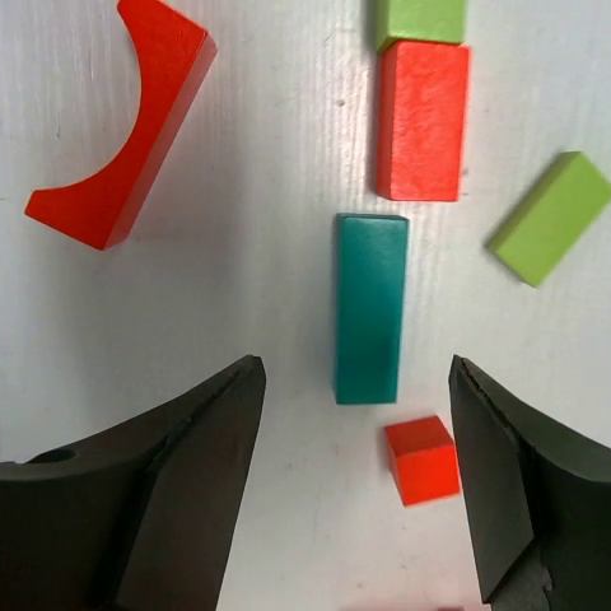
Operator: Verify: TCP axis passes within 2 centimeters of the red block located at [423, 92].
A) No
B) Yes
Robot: A
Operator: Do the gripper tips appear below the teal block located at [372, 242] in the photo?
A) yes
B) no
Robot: A
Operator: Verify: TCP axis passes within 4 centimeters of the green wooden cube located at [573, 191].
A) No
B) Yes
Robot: A
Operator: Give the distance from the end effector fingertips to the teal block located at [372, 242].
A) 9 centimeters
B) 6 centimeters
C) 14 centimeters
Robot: B
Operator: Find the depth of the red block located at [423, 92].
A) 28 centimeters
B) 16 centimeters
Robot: B
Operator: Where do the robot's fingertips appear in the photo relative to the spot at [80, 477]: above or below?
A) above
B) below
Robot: A
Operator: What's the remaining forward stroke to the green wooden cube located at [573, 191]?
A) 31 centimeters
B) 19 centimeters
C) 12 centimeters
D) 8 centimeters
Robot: D
